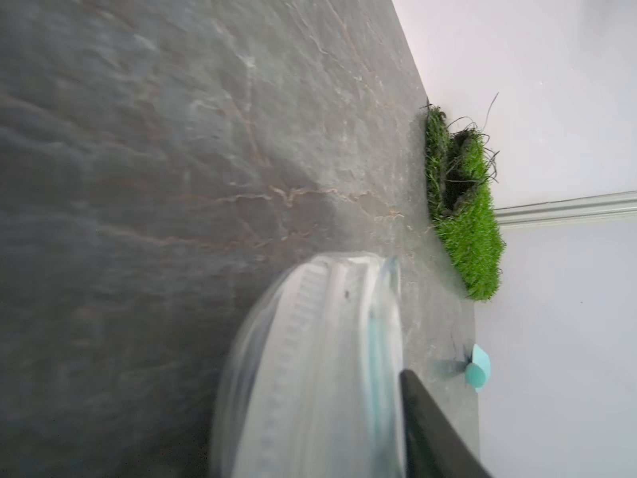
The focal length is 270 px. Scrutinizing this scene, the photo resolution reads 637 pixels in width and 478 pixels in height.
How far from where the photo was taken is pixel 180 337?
0.08 m

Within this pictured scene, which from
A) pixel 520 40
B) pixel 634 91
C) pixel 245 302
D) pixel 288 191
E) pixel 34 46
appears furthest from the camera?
pixel 634 91

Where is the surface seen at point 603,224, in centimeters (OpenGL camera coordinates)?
(58.8, 2.8, -53.1)

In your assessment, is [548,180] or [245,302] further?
[548,180]

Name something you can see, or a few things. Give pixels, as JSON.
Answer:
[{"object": "white case", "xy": [307, 372]}]

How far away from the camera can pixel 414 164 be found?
283 millimetres

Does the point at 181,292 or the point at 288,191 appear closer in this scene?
the point at 181,292

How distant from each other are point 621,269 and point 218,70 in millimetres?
746

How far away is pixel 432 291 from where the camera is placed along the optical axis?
302mm

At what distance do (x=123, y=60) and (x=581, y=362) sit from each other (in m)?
0.73

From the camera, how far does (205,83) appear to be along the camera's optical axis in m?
0.09

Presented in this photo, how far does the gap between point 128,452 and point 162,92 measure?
91 mm

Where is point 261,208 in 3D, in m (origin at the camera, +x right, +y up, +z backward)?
(-0.022, 0.012, -0.108)

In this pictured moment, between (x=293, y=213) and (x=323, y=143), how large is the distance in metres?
0.05

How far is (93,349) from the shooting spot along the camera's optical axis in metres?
0.06

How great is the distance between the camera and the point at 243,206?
101 mm

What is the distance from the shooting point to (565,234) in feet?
1.84

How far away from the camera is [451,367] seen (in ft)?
1.15
